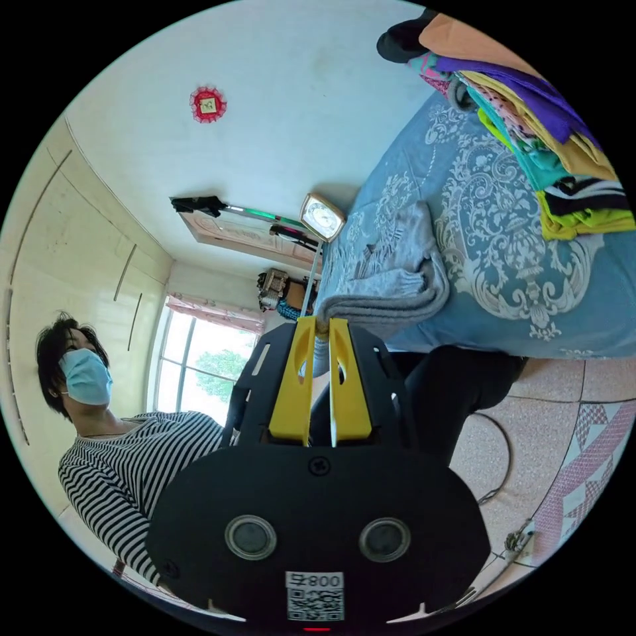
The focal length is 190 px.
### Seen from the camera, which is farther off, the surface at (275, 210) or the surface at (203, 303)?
The surface at (203, 303).

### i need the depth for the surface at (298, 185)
1.32 metres.

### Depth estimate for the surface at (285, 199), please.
1.52 metres.

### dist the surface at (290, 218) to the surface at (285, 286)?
1.66 metres.

